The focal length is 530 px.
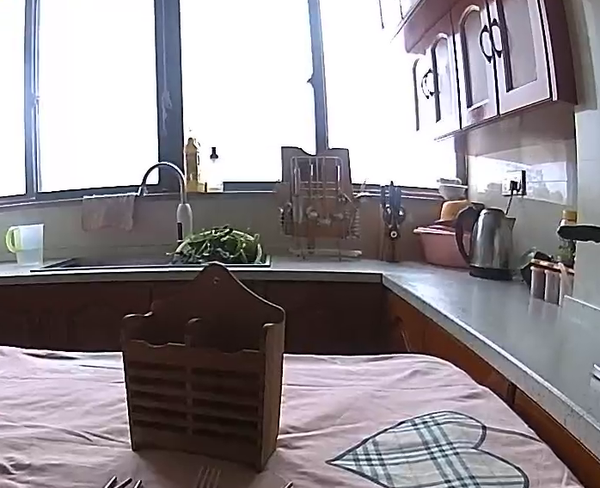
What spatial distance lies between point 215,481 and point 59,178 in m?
2.201

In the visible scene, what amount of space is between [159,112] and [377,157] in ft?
3.218

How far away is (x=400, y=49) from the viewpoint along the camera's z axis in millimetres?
2129

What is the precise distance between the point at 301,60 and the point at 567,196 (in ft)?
4.396

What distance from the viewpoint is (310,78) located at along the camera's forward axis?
2.334 meters

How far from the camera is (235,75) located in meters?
2.323

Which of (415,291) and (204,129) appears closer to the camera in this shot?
(415,291)

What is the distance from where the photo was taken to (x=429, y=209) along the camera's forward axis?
2.125 m

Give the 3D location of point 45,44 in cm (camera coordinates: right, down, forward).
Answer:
(-115.8, -104.5, 226.3)

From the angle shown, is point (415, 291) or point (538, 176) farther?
point (538, 176)

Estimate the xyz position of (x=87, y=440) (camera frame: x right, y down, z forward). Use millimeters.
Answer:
(-219, 201, 491)

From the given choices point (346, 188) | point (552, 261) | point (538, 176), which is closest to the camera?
point (552, 261)

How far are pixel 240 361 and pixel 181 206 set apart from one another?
160.2 cm

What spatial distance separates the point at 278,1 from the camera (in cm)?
231.8

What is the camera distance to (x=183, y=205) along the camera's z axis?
6.542 feet

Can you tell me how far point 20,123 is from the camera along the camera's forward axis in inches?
88.91

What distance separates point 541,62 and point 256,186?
56.11 inches

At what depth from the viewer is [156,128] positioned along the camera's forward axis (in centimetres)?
231.4

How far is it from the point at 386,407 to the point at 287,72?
1.972 m

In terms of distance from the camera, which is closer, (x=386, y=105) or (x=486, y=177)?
(x=486, y=177)

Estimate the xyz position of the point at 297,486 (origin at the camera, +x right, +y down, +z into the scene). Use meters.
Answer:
(0.004, 0.210, 0.431)

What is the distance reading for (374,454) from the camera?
503 millimetres

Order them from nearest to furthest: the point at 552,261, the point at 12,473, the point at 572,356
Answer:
1. the point at 12,473
2. the point at 572,356
3. the point at 552,261
